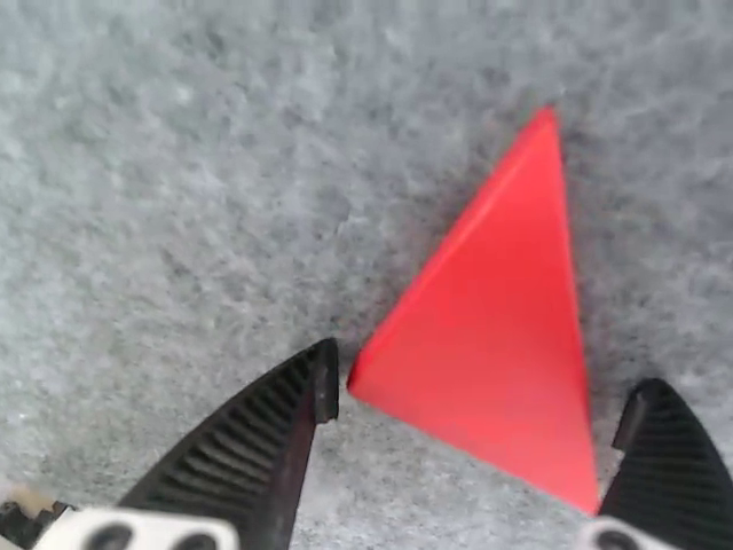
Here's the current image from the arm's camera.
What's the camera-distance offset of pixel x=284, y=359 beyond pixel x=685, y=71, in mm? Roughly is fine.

42 mm.

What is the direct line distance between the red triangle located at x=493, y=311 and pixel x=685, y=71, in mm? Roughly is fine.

50 mm.

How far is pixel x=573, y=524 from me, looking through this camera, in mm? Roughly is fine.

137 mm.

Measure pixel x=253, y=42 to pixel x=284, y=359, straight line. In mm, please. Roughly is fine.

68 mm.

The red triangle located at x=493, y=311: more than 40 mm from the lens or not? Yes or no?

Yes.

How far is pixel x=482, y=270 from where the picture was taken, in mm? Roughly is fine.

95 mm.

